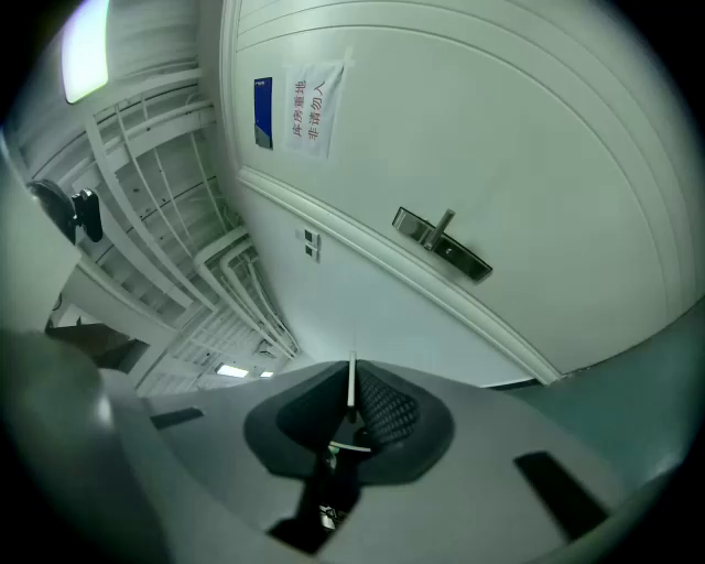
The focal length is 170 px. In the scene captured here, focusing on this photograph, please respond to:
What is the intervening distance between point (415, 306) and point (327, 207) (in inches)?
22.52

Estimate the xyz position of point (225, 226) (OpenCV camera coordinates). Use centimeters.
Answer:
(-110.8, -46.6, 118.3)

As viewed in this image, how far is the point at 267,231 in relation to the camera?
1.073 m

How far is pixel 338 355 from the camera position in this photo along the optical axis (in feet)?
7.606

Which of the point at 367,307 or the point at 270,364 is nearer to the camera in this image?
the point at 367,307

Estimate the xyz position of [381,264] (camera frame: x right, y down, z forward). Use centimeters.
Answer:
(10.9, -6.1, 64.1)

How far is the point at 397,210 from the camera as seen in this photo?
482 mm

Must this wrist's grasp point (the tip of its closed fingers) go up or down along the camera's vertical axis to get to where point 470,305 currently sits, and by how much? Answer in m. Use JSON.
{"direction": "down", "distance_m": 0.041}

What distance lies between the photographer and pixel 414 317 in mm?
781

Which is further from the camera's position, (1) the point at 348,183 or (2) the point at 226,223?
(2) the point at 226,223

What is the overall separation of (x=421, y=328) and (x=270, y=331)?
9.399ft

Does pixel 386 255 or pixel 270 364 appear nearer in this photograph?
pixel 386 255

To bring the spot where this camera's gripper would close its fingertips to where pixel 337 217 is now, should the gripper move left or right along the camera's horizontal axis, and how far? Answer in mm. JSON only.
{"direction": "left", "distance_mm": 57}

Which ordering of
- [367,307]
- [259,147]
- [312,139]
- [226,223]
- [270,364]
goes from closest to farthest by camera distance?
[312,139], [259,147], [367,307], [226,223], [270,364]

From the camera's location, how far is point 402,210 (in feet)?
1.533

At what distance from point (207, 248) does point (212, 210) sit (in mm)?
367

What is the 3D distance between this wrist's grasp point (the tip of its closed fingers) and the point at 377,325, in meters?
0.994

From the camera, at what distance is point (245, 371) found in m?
3.080

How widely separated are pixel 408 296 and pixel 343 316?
0.686 metres

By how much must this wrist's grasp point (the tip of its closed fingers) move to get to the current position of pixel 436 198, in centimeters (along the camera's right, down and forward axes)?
(22.8, -27.1, 28.4)

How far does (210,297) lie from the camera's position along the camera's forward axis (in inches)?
61.11

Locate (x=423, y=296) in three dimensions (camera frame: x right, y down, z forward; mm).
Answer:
(289, 68, 656)

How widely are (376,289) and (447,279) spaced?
35.2 centimetres

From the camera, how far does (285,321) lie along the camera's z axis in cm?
305.7

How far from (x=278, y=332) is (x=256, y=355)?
3.175ft

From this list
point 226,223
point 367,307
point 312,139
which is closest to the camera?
point 312,139

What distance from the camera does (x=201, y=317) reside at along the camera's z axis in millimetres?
1449
